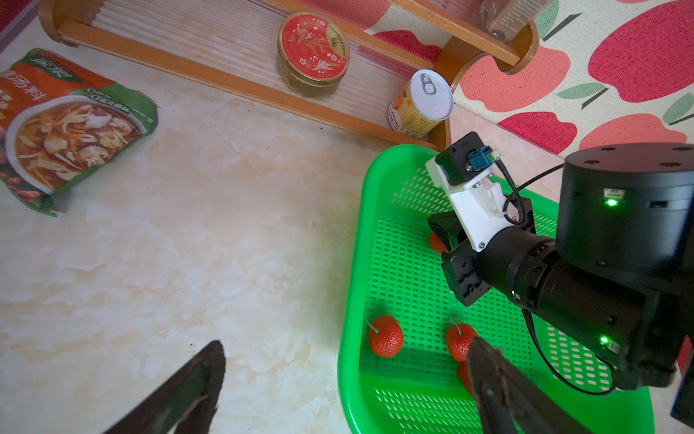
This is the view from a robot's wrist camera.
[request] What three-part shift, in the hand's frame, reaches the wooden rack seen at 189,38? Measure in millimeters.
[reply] 202 millimetres to the left, 136 millimetres up, 319 millimetres forward.
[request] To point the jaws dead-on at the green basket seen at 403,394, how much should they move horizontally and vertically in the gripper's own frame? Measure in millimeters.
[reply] 65 millimetres to the right, 192 millimetres down.
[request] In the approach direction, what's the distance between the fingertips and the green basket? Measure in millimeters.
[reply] ~88 millimetres.
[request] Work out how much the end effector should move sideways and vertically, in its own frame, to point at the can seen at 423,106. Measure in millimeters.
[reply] 111 millimetres to the right, 60 millimetres up.
